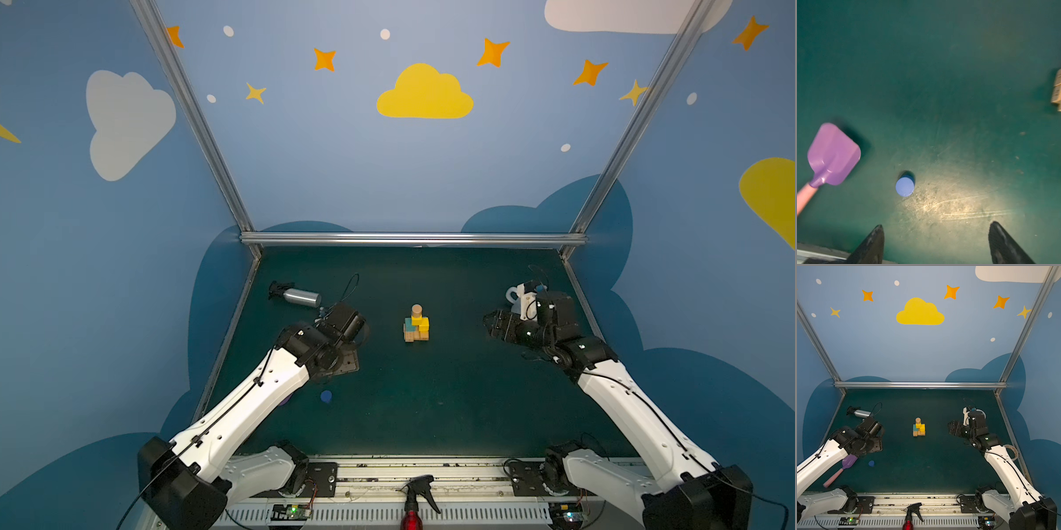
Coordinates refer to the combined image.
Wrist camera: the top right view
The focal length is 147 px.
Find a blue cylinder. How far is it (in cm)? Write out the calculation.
Position in the image: (904, 187)
Opposite edges: (898, 193), (913, 178)
Span in pixels = sqrt((913 - 898)^2 + (193 - 178)^2) = 21 px
True span: about 3.4 cm
Depth = focal length * true span / span in pixels = 147 * 3.4 / 21 = 23.8 cm
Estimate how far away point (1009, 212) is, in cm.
26.1
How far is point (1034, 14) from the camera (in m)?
0.242
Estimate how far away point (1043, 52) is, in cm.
24.6
